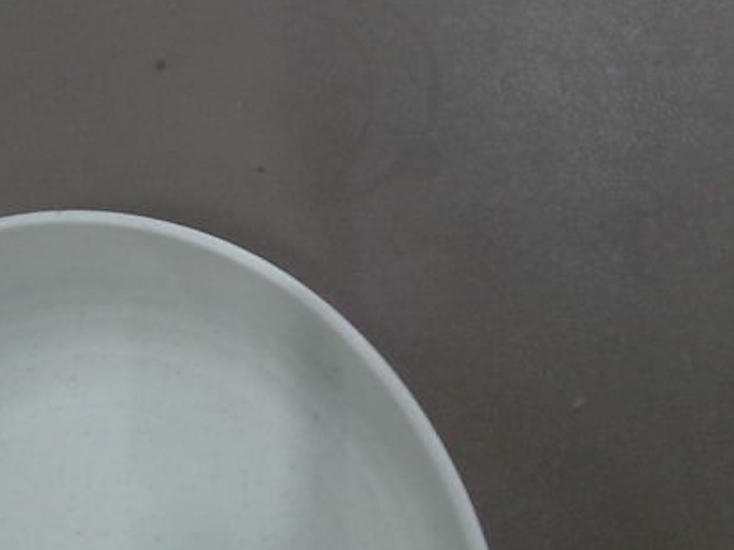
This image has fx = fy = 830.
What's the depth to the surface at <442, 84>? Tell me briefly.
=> Measured from the camera, the surface at <442, 84> is 0.199 m away.
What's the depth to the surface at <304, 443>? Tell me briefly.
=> Measured from the camera, the surface at <304, 443> is 0.177 m away.
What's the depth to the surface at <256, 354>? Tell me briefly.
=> Measured from the camera, the surface at <256, 354> is 0.181 m away.
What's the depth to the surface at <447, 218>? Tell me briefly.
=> Measured from the camera, the surface at <447, 218> is 0.189 m away.
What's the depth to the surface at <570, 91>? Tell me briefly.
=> Measured from the camera, the surface at <570, 91> is 0.190 m away.
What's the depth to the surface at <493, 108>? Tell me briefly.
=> Measured from the camera, the surface at <493, 108> is 0.194 m away.
